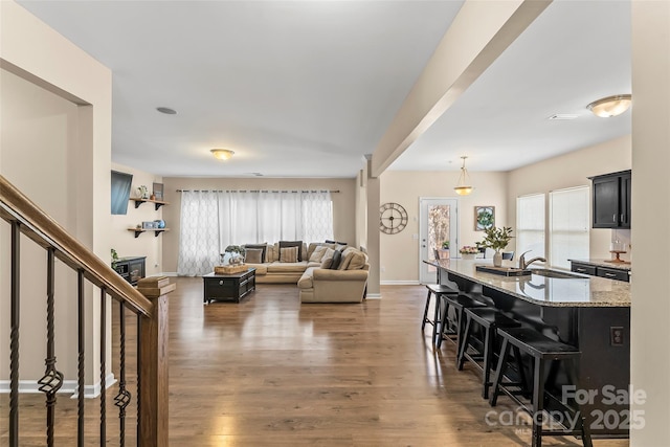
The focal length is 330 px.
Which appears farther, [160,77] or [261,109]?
[261,109]

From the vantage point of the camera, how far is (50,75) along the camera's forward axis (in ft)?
7.29

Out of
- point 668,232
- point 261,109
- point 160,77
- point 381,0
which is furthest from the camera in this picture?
point 261,109

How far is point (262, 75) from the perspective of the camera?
287 cm

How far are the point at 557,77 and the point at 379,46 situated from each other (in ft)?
5.49

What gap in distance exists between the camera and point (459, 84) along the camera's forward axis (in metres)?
2.10

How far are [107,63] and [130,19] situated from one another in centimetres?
77

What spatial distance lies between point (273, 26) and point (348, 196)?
6.76 metres

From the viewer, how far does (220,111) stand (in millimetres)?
3742

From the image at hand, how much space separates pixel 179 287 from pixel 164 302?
6210 mm

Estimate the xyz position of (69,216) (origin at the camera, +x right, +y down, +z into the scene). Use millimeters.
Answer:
(-2022, -56, 2549)

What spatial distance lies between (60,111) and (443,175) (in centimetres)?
691

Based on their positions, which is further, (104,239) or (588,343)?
(104,239)

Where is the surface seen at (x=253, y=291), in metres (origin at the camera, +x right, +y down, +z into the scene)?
(-1.62, 1.36, 6.69)

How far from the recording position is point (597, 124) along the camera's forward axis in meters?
4.18

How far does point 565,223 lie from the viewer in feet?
19.4

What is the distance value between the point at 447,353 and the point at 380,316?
1468 millimetres

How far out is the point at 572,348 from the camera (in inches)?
82.0

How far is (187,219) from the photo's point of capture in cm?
866

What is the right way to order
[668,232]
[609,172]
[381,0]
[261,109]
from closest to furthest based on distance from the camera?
[668,232], [381,0], [261,109], [609,172]

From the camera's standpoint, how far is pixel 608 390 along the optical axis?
208 centimetres

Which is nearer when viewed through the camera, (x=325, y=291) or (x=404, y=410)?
(x=404, y=410)

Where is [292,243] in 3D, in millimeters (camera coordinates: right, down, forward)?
(-1072, 503, 8453)
